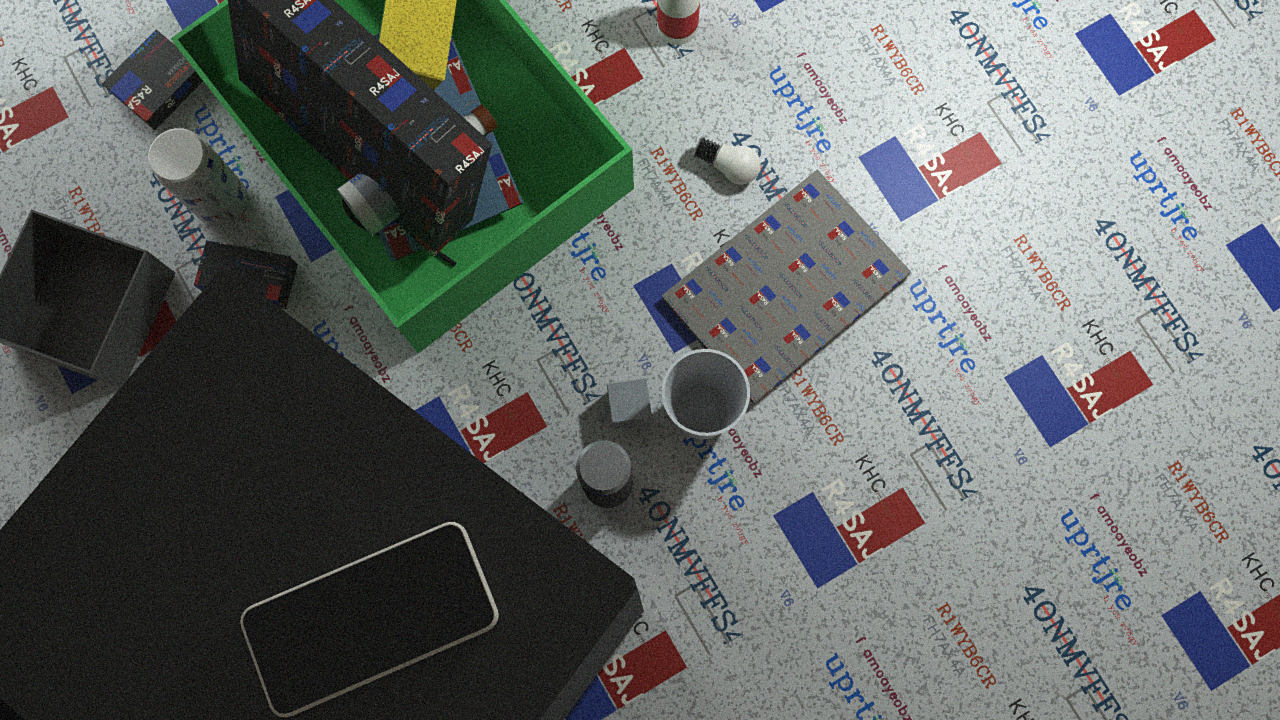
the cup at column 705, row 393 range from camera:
1.41 meters
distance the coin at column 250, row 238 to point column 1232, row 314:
1.08 meters
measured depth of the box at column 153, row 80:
1.47 meters
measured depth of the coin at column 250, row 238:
1.45 meters
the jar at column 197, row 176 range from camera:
1.33 meters
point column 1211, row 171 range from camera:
1.46 meters
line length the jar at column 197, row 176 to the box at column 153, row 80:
0.21 meters
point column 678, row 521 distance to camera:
1.38 meters
